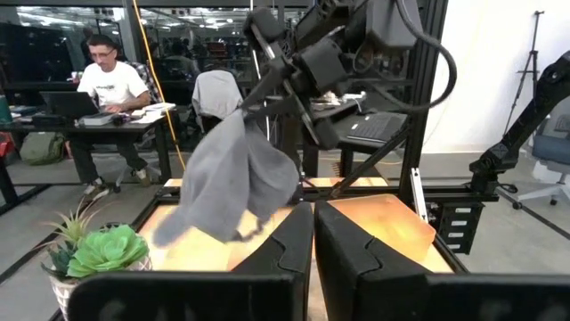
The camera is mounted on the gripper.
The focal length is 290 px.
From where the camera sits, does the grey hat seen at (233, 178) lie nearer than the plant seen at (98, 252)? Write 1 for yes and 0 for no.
1
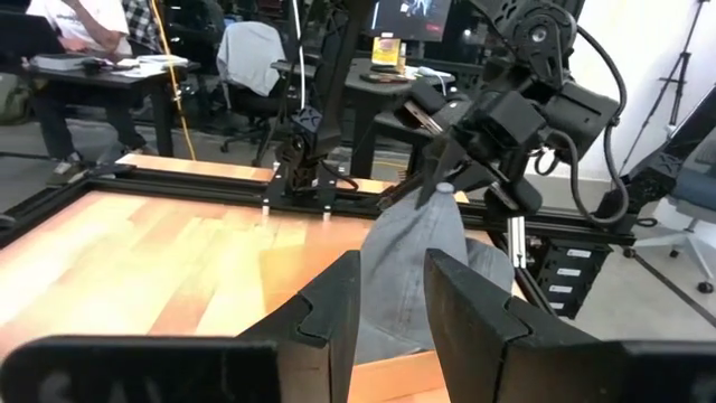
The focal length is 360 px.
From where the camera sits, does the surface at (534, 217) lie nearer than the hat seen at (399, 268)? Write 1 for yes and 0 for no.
0
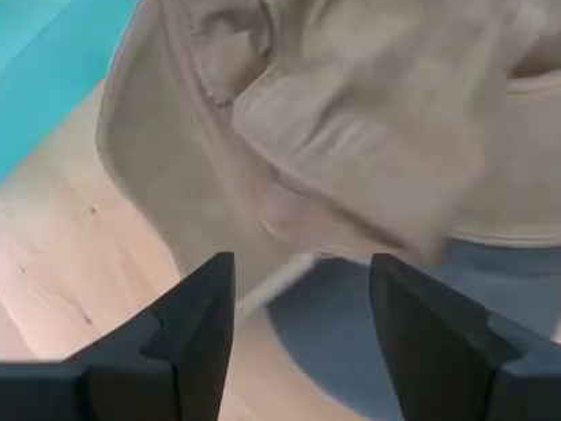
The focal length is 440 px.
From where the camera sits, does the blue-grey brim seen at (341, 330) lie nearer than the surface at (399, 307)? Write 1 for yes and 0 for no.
0
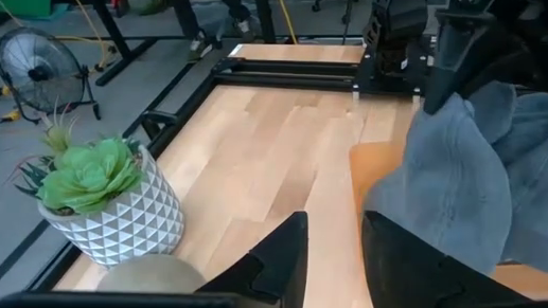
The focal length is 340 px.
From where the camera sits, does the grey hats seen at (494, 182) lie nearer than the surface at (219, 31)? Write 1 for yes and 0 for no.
1
